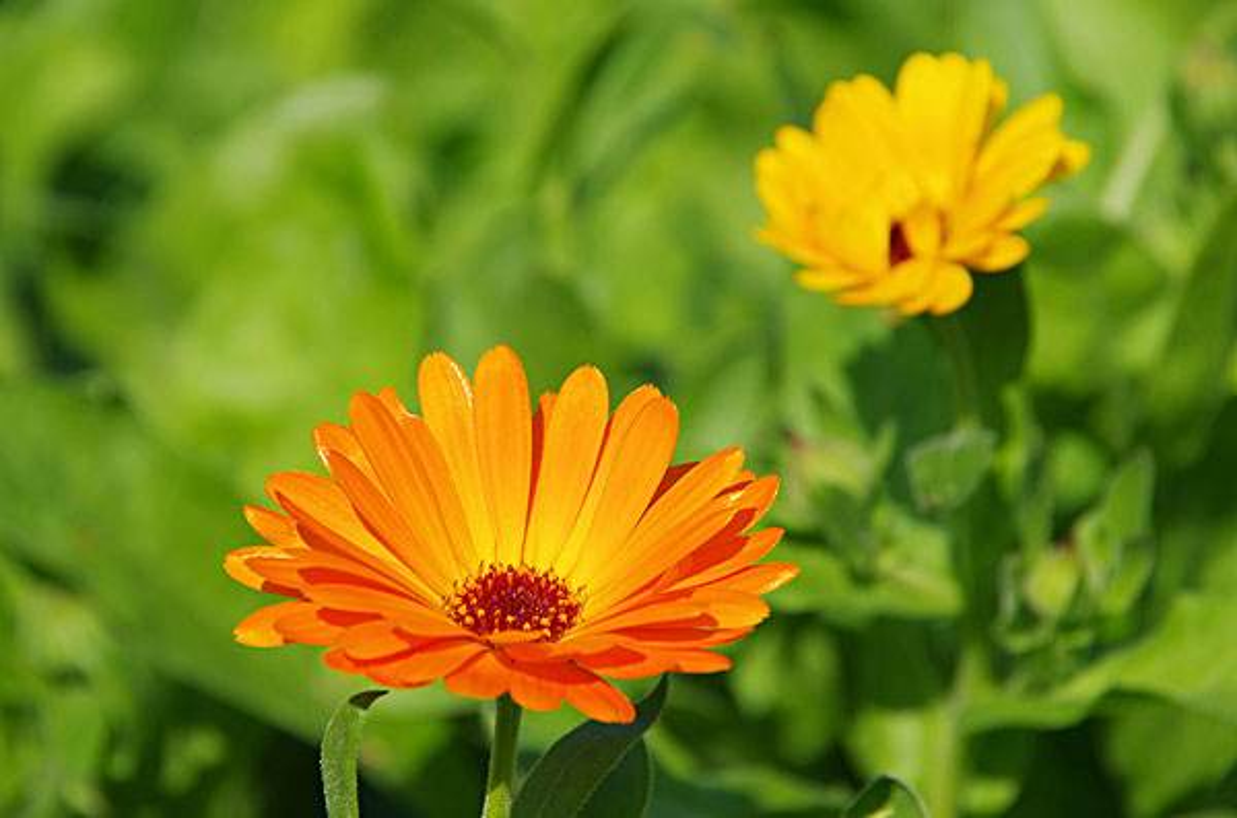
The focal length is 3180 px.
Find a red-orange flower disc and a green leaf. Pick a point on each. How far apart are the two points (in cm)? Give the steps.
Red-orange flower disc: at (514, 540), depth ≈ 39.8 cm
Green leaf: at (1120, 530), depth ≈ 47.3 cm
Gap in the image plane ≈ 8.8 cm
Depth gap = 47.3 − 39.8 = 7.5 cm
Total distance = √(gap in the image plane² + depth gap²) = √(8.8² + 7.5²) = 11.6 cm
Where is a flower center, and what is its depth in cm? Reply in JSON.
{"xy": [514, 602], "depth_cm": 39.1}
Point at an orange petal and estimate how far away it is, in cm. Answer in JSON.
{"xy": [504, 448], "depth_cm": 39.1}
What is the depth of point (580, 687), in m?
0.350
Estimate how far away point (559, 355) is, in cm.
55.2
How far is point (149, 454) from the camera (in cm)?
53.7
